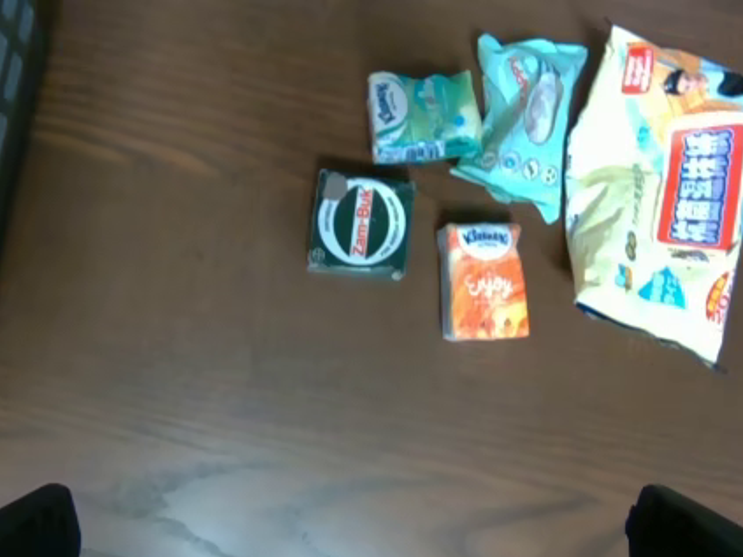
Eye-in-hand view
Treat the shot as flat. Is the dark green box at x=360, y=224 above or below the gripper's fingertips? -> above
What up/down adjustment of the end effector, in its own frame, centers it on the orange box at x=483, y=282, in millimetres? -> down: 66
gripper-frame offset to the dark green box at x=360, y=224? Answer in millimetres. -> right: 7, then down: 35, then forward: 283
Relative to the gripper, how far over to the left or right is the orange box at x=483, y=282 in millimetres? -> right: 84
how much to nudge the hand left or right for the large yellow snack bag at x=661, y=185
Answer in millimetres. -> right: 210
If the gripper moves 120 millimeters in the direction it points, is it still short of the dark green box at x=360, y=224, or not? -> yes
